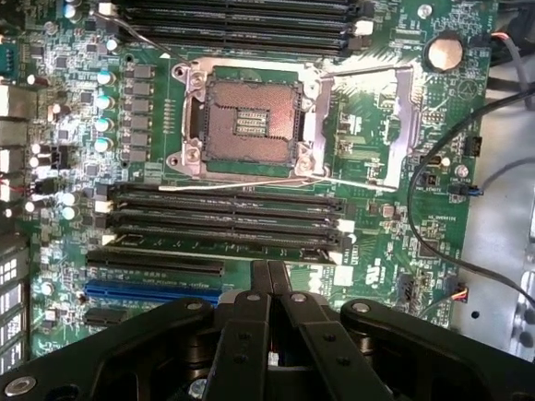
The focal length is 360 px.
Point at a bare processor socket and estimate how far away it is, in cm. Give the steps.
Pixel: (249, 123)
Edge pixels: (183, 116), (322, 125)
Span in the image = sqrt((322 - 183)^2 + (125 - 116)^2) = 139 px
Real span ≈ 8.5 cm
Depth = focal length * real span / span in the image = 360 * 8.5 / 139 = 22.0 cm
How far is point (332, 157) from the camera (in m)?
0.228
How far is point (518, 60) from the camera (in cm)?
20.8
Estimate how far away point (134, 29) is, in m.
0.219
